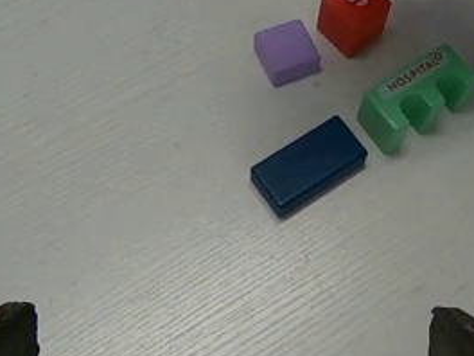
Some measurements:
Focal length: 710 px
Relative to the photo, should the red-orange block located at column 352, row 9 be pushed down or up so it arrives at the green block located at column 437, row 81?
down
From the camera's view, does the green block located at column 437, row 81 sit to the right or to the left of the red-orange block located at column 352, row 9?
right
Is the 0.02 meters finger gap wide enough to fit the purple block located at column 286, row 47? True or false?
false
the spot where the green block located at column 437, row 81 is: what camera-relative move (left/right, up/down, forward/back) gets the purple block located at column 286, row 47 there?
0.083 meters to the right; 0.024 meters down; 0.020 meters back
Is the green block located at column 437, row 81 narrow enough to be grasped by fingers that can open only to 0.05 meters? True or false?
true
